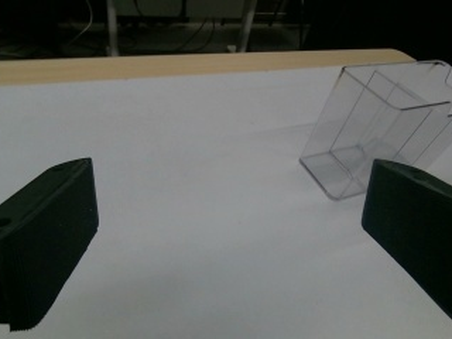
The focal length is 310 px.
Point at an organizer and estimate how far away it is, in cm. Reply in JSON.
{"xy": [396, 115], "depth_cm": 21.3}
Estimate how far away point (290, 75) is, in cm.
44.6
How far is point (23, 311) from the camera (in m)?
0.063
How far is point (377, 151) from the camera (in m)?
0.241
